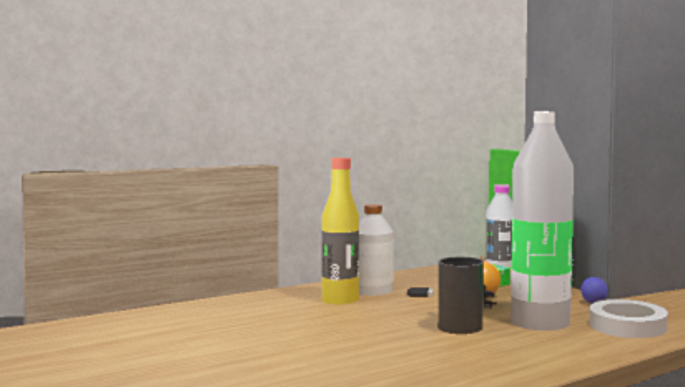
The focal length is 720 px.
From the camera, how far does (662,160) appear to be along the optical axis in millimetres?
1159

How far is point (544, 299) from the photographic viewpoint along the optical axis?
100.0cm

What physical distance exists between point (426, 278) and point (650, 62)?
1.822 feet

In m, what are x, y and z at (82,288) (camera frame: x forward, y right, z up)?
(2.445, -0.799, -0.291)

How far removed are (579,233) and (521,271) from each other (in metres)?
0.253

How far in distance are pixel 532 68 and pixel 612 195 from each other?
316mm

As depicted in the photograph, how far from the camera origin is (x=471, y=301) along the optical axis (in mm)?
999

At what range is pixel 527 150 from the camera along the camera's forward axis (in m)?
1.003

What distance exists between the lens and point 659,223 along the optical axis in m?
1.171

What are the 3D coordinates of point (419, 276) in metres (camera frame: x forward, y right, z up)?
(1.347, 0.145, -0.155)

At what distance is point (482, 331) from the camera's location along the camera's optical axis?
3.326 ft

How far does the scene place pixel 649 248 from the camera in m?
1.169

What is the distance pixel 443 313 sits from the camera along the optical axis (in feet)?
3.332

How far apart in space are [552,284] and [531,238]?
7.3 centimetres

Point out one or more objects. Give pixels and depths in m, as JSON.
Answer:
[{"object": "mug", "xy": [461, 294], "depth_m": 0.997}, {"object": "bottle", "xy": [374, 253], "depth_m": 1.215}]
